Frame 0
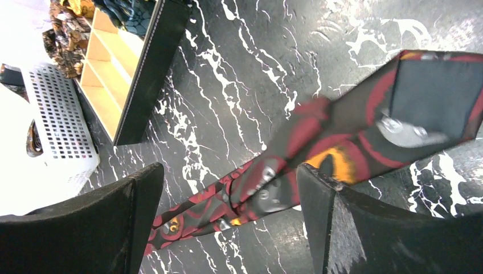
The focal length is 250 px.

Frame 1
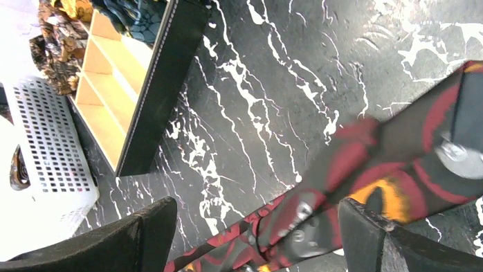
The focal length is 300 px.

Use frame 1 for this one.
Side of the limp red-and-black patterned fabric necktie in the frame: right.
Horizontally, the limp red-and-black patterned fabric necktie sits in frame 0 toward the right.
